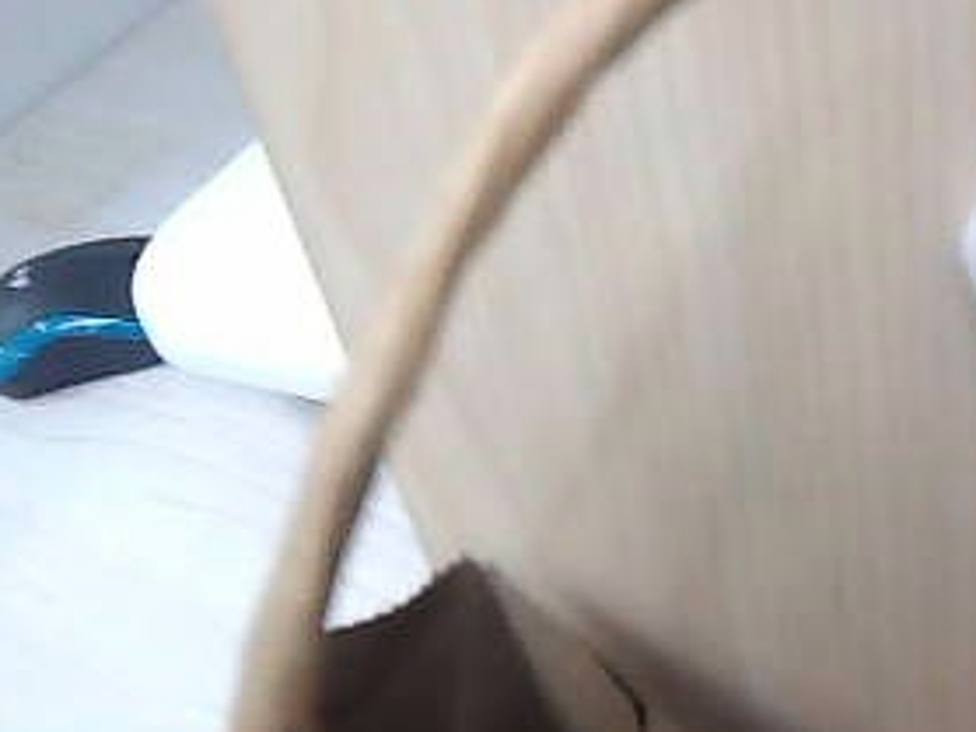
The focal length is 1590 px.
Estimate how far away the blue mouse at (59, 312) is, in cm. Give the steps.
Real size ≈ 4.9 cm
Opposite edges: (44, 253), (77, 378)
Apparent size = √((77 − 44)² + (378 − 253)²) = 129 px
Distance = focal length × real size ÷ apparent size = 1590 × 4.9 ÷ 129 = 60.4 cm
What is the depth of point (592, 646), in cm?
18.2
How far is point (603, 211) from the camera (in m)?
0.131
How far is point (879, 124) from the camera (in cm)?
10.5
